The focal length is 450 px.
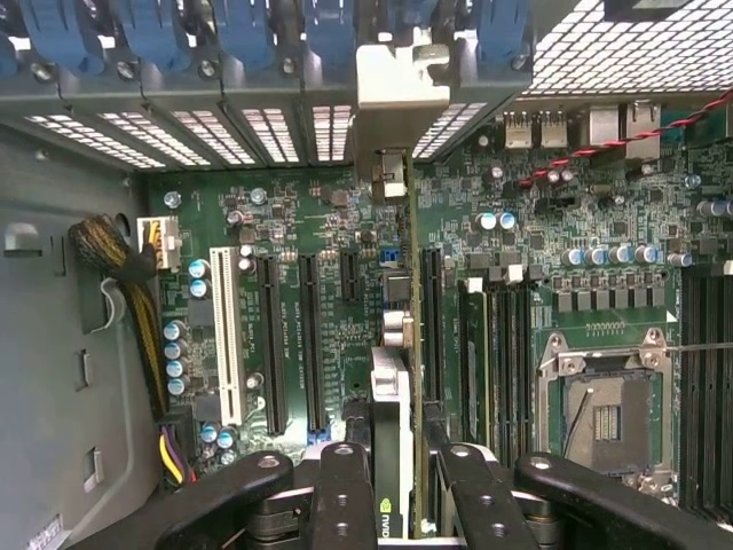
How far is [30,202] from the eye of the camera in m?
0.140

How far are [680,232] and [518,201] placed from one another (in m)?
0.092

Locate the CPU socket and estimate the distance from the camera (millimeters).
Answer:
[607,414], 242 millimeters

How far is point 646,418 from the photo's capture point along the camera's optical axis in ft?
0.798

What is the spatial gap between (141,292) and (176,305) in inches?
1.02

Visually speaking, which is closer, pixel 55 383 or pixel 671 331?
pixel 55 383

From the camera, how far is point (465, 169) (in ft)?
0.750

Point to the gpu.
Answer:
(389,391)

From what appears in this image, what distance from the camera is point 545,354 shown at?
23.7 centimetres

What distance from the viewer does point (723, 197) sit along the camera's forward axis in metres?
0.241

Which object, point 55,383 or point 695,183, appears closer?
point 55,383

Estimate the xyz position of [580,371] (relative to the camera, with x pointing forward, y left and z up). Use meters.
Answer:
(0.239, -0.114, -0.049)

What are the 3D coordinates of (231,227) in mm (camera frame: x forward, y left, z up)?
(217, 64, 26)

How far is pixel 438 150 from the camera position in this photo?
7.95 inches

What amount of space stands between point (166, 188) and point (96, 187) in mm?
41

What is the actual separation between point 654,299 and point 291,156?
199 millimetres

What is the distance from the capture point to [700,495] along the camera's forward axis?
24.8 cm

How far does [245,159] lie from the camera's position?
7.84 inches

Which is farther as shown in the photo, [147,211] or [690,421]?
[690,421]
